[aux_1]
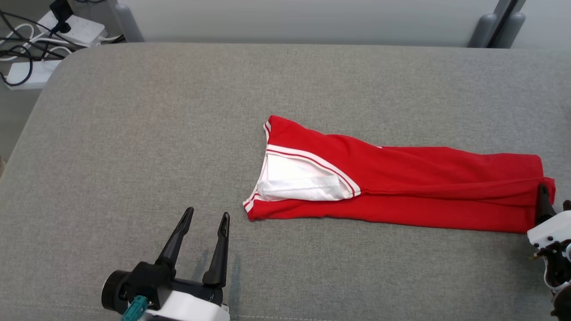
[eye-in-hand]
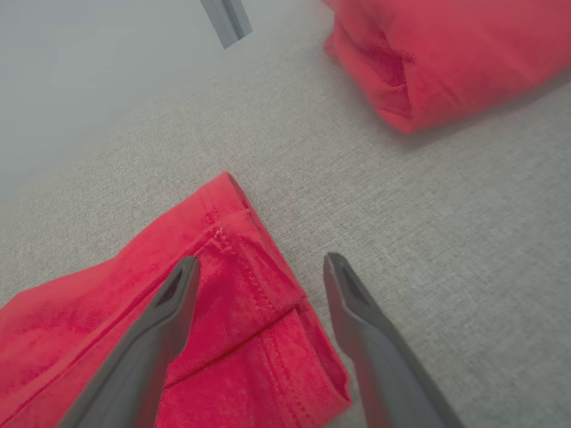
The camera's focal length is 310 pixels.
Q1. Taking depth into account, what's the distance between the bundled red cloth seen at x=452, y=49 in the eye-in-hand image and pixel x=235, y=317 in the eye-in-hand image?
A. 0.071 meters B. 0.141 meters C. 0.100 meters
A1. B. 0.141 meters

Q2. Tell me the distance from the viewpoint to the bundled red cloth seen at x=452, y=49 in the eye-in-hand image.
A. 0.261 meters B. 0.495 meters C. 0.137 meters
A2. C. 0.137 meters

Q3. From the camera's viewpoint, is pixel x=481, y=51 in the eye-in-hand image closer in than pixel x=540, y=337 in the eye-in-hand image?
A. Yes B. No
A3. B. No

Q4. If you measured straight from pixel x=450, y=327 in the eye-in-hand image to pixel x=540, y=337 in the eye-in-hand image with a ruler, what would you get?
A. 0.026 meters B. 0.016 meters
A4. A. 0.026 meters

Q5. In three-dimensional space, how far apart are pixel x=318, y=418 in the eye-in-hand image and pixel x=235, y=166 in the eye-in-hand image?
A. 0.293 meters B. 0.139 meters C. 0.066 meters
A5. B. 0.139 meters

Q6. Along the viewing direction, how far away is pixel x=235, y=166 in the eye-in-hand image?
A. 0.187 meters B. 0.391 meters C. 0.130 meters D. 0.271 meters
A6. A. 0.187 meters

